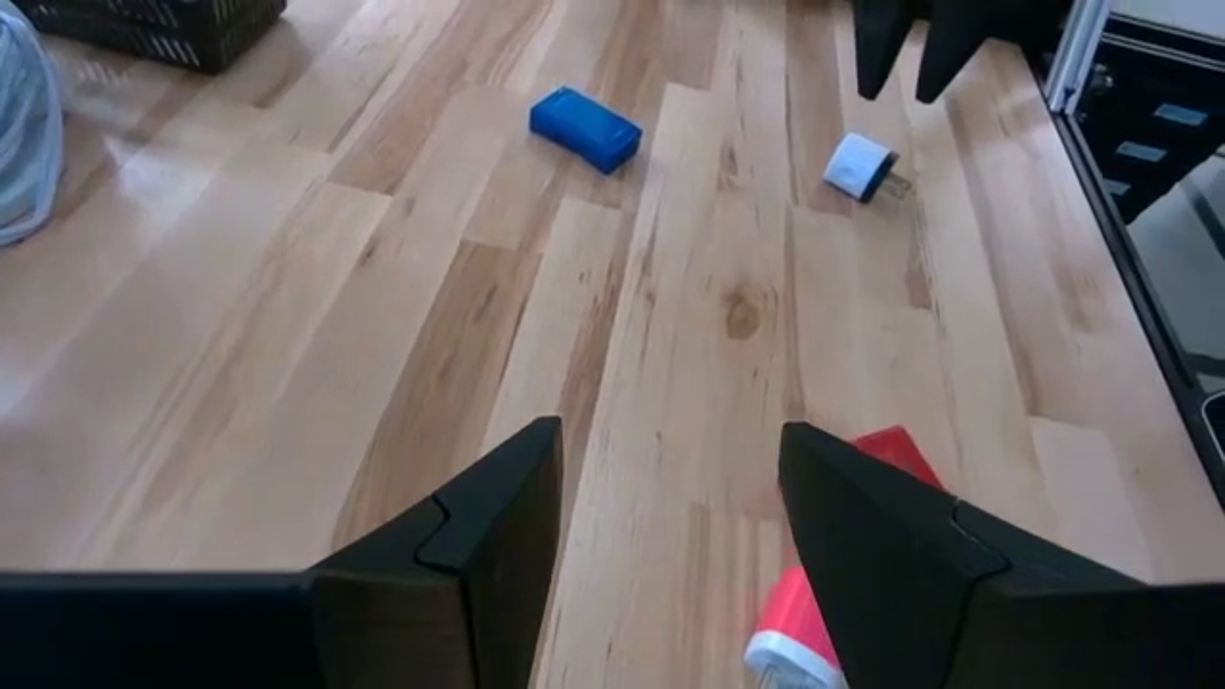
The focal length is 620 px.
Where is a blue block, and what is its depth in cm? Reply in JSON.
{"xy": [577, 123], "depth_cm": 36.9}
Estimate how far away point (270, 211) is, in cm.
31.5
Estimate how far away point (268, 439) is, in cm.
24.7
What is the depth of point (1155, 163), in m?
0.624
